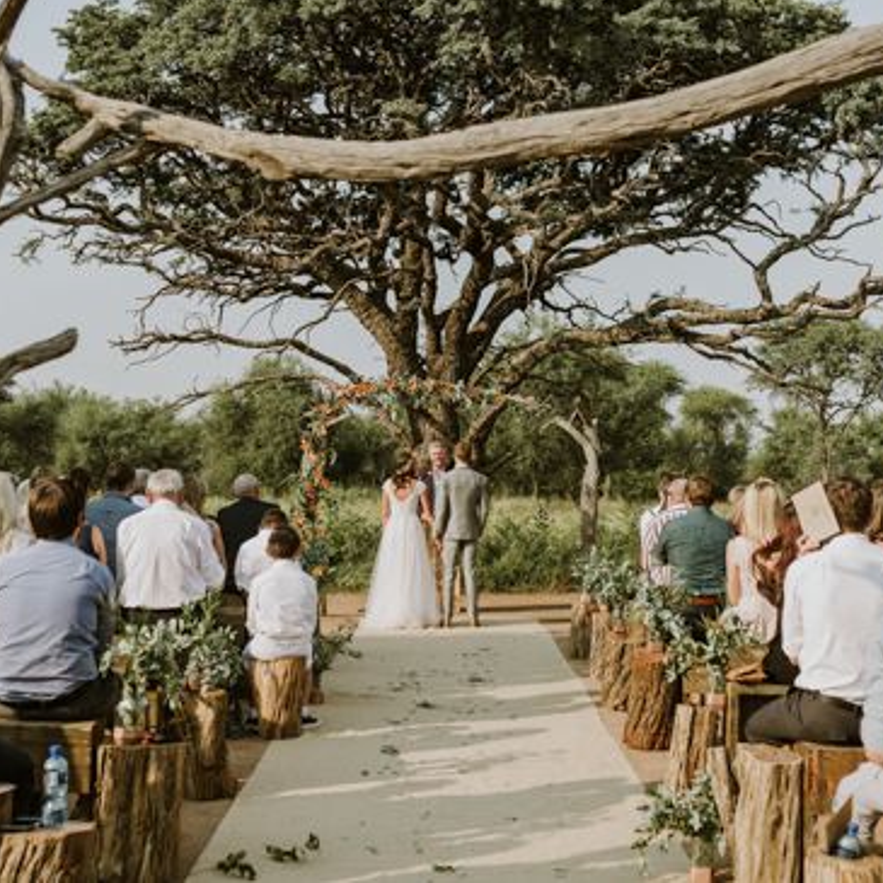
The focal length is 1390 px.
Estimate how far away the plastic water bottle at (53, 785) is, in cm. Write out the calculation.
Endpoints: (55, 743), (54, 827)
True span: about 34.9 cm
Span in pixels = sqrt((55 - 54)^2 + (827 - 743)^2) = 84 px
Distance from the camera = focal length * true span / span in pixels = 1390 * 34.9 / 84 = 577.5 cm
